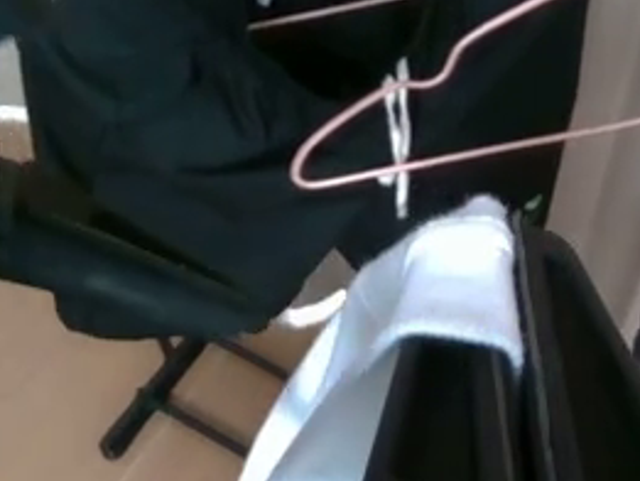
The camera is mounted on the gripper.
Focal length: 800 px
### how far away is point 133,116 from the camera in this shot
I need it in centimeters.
63.9

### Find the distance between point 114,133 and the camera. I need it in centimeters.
64.9

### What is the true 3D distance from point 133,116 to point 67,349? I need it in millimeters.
1111

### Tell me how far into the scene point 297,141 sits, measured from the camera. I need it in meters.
0.678

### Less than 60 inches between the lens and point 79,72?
Yes.

